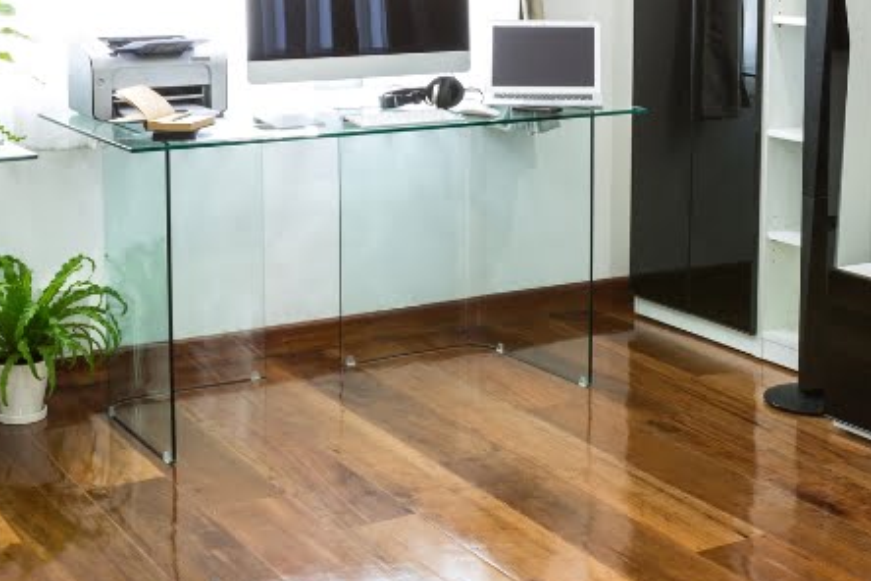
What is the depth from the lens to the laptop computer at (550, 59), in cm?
452.7
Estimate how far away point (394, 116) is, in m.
4.285
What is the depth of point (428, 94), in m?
4.465
